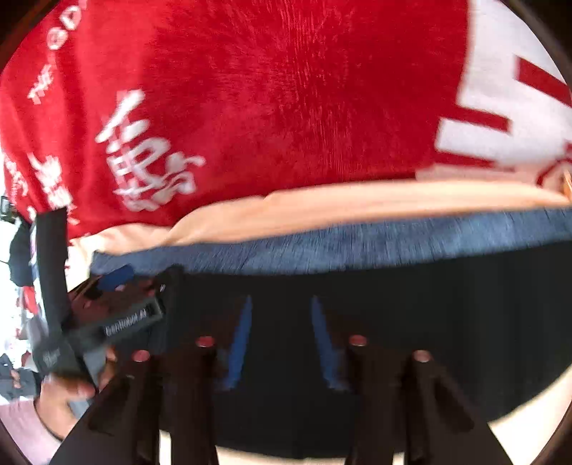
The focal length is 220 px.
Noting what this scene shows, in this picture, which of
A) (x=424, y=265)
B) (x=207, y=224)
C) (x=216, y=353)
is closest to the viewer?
(x=216, y=353)

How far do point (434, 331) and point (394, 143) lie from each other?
137 mm

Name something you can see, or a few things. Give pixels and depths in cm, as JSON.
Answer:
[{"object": "red blanket", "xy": [250, 107], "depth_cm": 12.5}]

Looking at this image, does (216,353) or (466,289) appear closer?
(216,353)

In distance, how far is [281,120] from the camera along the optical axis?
132mm

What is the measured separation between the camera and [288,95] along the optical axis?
115mm

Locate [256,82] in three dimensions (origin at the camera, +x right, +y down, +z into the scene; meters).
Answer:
(-0.016, -0.099, 0.108)

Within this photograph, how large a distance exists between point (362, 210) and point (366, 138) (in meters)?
0.059

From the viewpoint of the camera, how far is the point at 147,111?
0.128 m

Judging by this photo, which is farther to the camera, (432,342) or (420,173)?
(420,173)

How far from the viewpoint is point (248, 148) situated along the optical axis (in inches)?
6.26

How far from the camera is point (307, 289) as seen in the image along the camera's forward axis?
167mm

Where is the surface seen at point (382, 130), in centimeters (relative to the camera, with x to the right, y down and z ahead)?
(6.8, -7.6, 12.4)

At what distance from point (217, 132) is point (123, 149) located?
4.57 inches

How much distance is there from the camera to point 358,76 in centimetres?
9.4

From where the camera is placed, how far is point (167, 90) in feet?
0.370

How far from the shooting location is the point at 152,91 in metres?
0.112

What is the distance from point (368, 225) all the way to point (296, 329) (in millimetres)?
98
